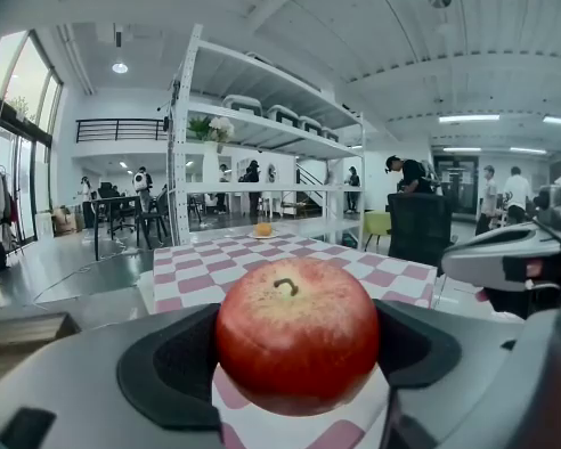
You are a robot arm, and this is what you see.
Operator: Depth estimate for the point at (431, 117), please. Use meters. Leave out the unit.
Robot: 3.053
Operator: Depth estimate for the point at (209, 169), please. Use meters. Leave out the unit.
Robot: 0.916
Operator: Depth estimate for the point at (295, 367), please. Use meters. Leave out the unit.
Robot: 0.064
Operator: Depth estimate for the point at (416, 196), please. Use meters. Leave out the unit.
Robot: 0.987
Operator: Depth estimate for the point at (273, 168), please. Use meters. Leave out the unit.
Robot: 5.444
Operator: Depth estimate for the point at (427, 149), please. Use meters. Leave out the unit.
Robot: 4.090
